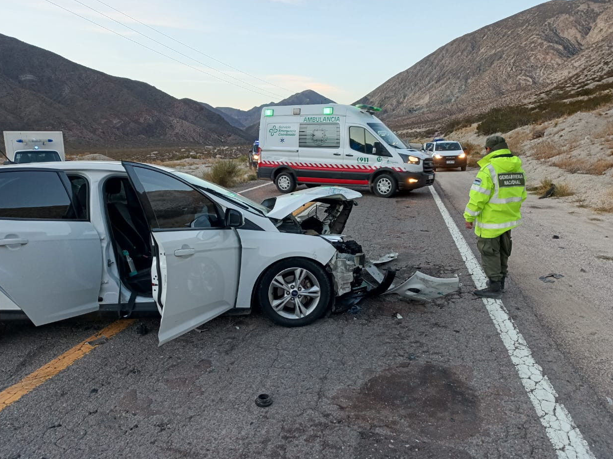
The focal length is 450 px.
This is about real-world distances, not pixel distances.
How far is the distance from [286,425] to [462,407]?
3.78 feet

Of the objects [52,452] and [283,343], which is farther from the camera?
[283,343]

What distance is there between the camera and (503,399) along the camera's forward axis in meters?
3.03

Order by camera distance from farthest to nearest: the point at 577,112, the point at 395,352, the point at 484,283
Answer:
the point at 577,112 → the point at 484,283 → the point at 395,352

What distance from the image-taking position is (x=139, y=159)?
1894 inches

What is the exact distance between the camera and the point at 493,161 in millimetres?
4766

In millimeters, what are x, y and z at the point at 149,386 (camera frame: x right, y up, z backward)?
(-1136, -1139, -3265)

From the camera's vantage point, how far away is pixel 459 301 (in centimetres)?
477

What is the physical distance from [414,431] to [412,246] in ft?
15.1

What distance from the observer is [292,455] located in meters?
2.55

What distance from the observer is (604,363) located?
347 centimetres

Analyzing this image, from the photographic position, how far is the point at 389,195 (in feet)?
41.9

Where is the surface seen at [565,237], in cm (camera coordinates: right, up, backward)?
(440, -13, -770)

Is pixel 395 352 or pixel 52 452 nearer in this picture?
pixel 52 452

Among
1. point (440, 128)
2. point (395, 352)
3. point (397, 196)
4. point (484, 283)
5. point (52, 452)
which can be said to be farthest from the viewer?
point (440, 128)

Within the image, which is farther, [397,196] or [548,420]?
[397,196]

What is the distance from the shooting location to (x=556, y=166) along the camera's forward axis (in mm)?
16439

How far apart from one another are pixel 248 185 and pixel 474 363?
1317 cm

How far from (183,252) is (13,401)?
1.51 meters

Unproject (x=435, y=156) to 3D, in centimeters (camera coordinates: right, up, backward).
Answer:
(642, 365, -2250)

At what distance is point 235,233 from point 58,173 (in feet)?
5.35

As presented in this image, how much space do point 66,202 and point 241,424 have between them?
8.04ft

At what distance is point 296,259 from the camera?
4096 millimetres
